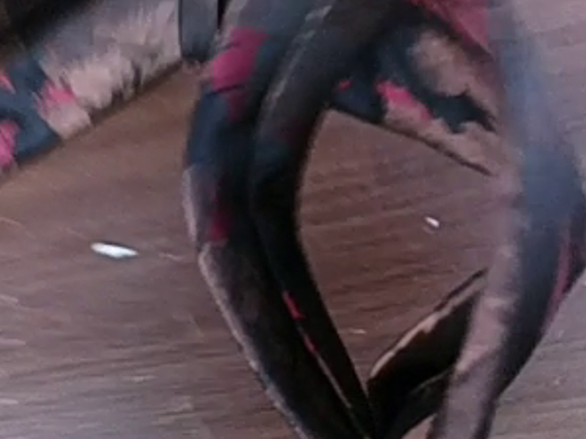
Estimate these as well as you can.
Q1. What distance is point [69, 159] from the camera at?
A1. 8.6 inches

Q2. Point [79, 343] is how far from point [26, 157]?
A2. 2.6 inches

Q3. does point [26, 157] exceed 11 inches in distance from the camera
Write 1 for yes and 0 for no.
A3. 0

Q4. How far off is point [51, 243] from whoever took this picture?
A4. 8.4 inches

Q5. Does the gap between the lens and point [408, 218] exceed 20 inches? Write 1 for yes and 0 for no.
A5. 0

